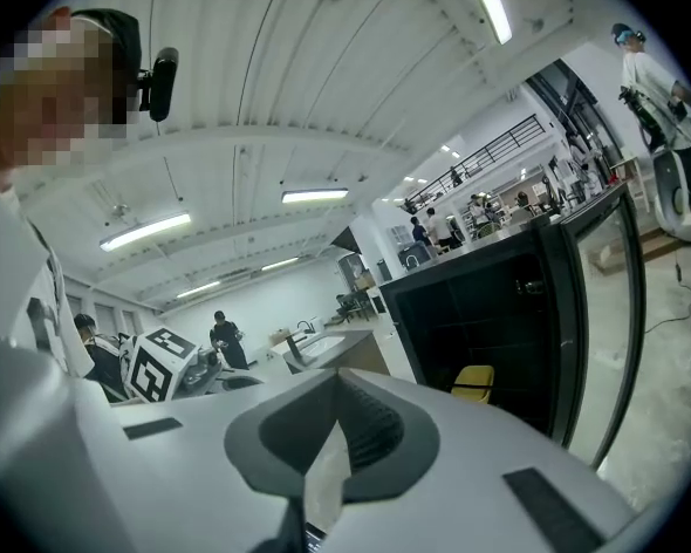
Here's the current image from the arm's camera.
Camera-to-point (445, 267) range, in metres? Somewhere near 0.31 m.
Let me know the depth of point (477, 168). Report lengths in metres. Somewhere near 4.05 m.
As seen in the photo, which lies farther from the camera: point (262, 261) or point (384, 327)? Farther: point (262, 261)
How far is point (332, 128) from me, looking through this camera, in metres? I'd say 1.83 m.
